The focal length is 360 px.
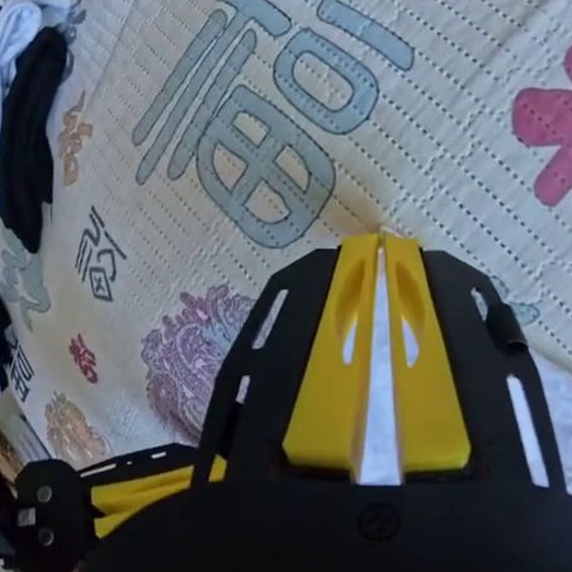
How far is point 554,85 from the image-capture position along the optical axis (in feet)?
0.30

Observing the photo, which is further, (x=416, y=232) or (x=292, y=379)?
(x=416, y=232)

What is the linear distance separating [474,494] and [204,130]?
0.18 metres

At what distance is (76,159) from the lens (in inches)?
9.11

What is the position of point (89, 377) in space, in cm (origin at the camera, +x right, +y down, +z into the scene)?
(-16.8, 7.7, 28.4)

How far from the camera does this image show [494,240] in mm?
118

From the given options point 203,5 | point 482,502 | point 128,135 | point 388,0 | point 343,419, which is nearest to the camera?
point 482,502

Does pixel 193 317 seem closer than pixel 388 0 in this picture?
No

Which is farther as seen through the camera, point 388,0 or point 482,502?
point 388,0

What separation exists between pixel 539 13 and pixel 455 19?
35 mm

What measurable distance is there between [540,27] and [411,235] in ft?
0.33

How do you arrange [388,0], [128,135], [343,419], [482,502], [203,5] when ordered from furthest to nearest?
[128,135] > [203,5] > [388,0] > [343,419] > [482,502]

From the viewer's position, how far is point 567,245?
104mm

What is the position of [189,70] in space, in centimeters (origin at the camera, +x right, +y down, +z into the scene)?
(-5.7, -11.0, 16.9)

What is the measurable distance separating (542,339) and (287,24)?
0.18m

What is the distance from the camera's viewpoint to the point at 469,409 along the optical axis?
0.200 ft

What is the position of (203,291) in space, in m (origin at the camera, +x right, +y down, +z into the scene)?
(-0.044, 0.003, 0.192)

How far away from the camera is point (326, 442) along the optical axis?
6.4cm

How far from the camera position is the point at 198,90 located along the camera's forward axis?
0.17 m

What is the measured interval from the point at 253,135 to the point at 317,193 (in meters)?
0.04

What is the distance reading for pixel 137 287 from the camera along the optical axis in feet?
0.72

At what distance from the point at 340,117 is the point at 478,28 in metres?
0.07

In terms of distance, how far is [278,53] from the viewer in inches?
5.68
